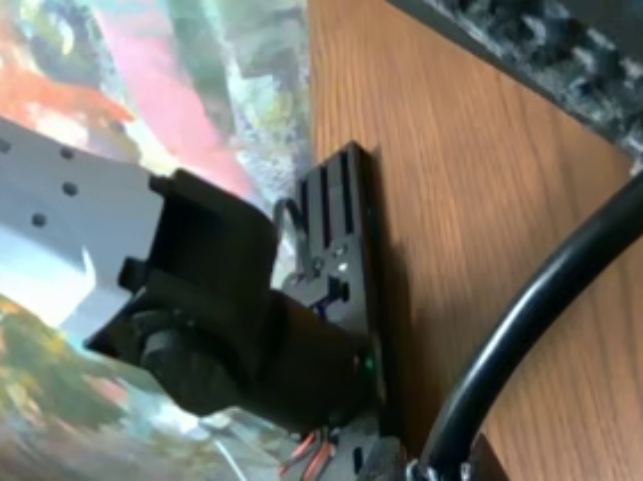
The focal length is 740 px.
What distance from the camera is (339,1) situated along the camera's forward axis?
75.3cm

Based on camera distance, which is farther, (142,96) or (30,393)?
(30,393)

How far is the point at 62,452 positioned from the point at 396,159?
4.227 feet

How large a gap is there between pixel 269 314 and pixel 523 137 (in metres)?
0.20

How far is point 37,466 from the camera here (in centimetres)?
159.5

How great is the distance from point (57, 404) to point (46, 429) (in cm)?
9.3

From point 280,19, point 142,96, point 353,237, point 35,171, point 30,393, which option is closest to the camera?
point 35,171

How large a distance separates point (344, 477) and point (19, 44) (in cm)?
75.0

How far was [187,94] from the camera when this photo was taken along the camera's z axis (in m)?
0.97

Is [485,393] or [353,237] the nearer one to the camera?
[485,393]

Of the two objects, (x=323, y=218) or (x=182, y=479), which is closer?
(x=323, y=218)

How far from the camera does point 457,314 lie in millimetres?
407

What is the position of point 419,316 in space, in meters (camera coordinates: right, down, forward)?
(0.058, 0.045, 0.429)

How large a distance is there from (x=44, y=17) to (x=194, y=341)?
0.70 m

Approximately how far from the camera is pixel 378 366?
394mm

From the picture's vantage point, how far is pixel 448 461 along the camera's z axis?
3.21 inches

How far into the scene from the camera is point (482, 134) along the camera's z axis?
18.53 inches

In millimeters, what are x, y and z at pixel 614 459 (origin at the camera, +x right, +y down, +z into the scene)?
(124, 93, 298)

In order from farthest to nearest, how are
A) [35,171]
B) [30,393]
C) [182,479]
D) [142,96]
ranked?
[182,479], [30,393], [142,96], [35,171]

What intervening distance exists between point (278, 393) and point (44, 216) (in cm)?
13.7

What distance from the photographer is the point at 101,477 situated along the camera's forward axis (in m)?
1.64

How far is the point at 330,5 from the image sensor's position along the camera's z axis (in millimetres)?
760

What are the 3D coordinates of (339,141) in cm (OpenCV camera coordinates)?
(1.7, -8.0, 60.0)
